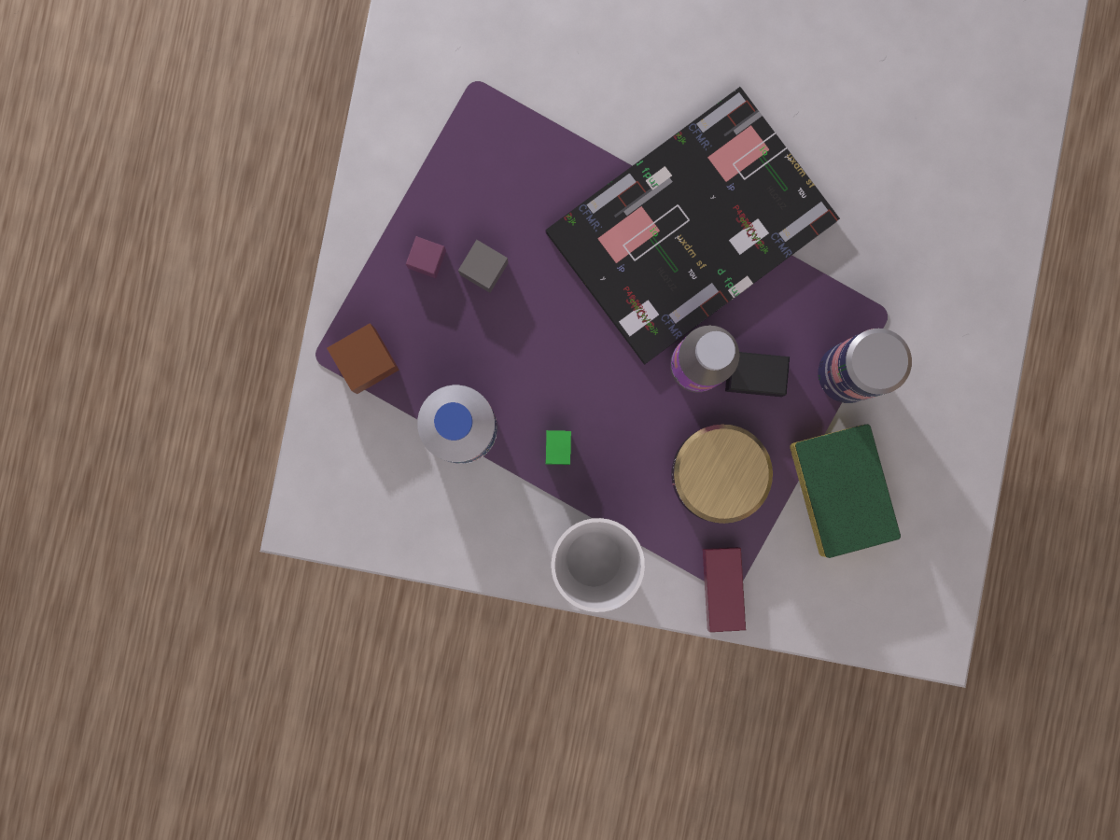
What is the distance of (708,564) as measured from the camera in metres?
1.34

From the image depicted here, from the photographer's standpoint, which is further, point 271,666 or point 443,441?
point 271,666

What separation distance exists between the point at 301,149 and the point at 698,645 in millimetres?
830

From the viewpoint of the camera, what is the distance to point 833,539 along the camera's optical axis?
133.1cm

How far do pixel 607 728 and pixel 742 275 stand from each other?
843mm

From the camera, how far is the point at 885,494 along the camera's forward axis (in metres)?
1.33

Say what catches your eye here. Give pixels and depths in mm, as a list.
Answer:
- can (721, 473): 1333 mm
- cup (597, 565): 1361 mm

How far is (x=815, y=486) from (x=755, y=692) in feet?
2.45

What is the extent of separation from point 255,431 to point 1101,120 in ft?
3.89

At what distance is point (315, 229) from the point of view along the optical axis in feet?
6.69

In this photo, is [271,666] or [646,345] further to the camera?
[271,666]

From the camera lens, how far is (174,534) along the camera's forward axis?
2018 mm

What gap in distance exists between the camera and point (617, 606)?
49.51 inches

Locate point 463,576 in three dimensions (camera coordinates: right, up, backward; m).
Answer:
(-0.085, -0.137, -1.363)

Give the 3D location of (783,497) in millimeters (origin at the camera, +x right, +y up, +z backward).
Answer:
(196, -68, -1368)

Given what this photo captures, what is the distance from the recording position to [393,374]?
4.490 ft

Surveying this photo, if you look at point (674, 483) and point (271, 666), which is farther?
point (271, 666)

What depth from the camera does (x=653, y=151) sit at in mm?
1366
